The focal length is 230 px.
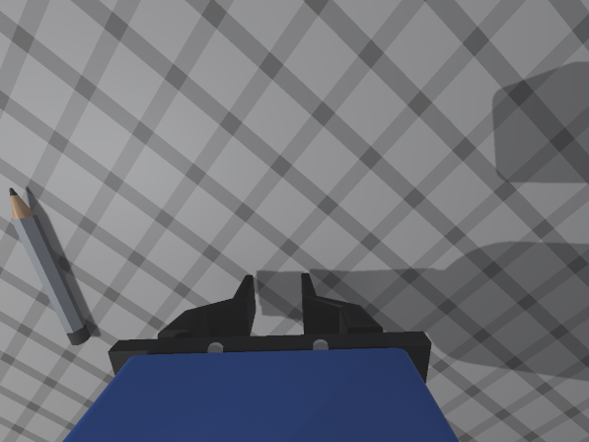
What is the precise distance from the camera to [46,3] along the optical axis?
0.091 metres

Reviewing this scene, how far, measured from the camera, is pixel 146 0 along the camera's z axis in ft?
0.299

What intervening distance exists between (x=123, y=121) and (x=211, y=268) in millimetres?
83

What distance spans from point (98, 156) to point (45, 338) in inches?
4.97

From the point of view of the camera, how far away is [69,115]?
10.4cm

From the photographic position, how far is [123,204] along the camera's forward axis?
116 mm

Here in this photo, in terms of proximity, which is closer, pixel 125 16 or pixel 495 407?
pixel 125 16

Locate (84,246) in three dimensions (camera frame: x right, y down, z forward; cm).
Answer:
(-11.6, 1.4, 12.3)

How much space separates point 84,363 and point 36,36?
182 millimetres

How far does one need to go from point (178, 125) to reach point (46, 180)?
7.5 centimetres

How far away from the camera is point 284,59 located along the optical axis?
9.7 centimetres

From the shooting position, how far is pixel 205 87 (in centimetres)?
10.0

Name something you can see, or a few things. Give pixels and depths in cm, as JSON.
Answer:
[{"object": "pencil", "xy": [48, 269], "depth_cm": 11.9}]

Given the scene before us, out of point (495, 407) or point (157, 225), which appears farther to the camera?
point (495, 407)

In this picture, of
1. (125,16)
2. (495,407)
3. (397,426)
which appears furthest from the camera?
(495,407)

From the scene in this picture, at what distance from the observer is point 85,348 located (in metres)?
0.143

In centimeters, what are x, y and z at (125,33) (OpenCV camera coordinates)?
(-7.2, -8.0, 9.4)

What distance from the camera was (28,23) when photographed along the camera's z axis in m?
0.093
